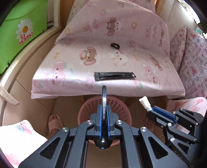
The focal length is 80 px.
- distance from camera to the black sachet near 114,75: 18cm
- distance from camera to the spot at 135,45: 31cm
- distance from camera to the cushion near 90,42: 27cm
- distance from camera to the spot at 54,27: 34cm
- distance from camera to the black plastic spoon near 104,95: 12cm
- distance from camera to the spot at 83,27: 23cm
